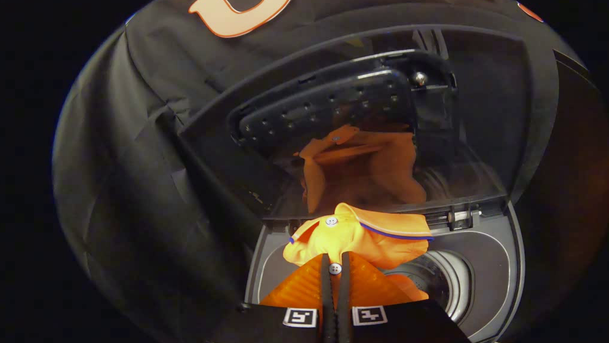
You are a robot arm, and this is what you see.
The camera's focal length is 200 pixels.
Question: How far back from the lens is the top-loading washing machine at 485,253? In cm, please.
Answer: The top-loading washing machine at 485,253 is at a depth of 13.6 cm.

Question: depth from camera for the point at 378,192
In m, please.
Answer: From where the picture was taken, the point at 378,192 is about 0.206 m away.

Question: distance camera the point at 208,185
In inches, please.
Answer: Relative to the camera, the point at 208,185 sits at a depth of 27.1 in.

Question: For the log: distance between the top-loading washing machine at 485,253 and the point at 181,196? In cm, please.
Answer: From the top-loading washing machine at 485,253 to the point at 181,196 it is 81.7 cm.

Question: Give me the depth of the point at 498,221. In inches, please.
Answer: The point at 498,221 is at a depth of 5.3 in.

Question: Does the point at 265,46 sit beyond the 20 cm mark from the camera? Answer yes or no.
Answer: yes

